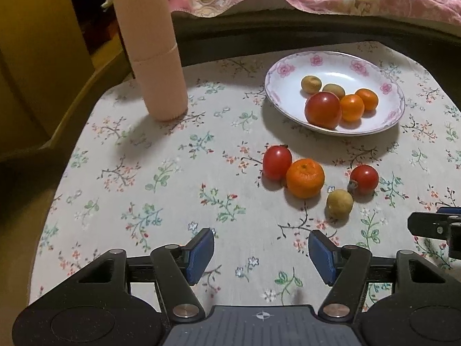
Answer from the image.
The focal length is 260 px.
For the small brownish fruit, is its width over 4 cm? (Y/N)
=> N
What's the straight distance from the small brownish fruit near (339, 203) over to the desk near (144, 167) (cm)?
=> ~20.7 cm
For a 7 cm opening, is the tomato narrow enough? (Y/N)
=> Y
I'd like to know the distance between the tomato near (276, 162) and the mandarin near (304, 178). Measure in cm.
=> ~3.2 cm
